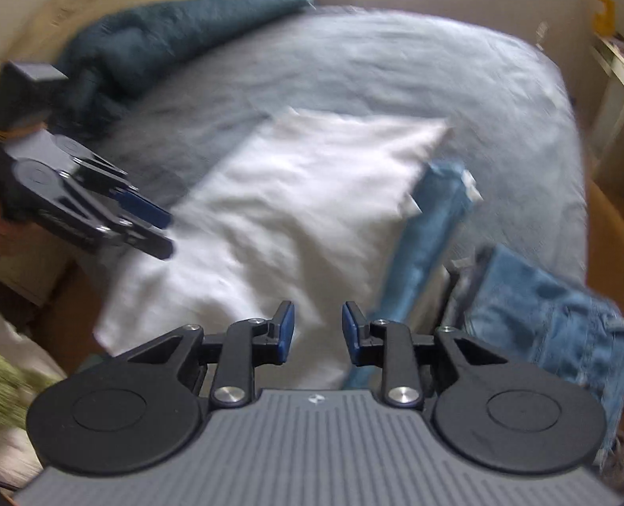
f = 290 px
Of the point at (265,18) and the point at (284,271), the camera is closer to the point at (284,271).
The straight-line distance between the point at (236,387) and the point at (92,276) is 59.2 centimetres.
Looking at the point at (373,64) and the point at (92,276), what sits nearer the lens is the point at (92,276).
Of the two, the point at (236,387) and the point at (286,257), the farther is the point at (286,257).
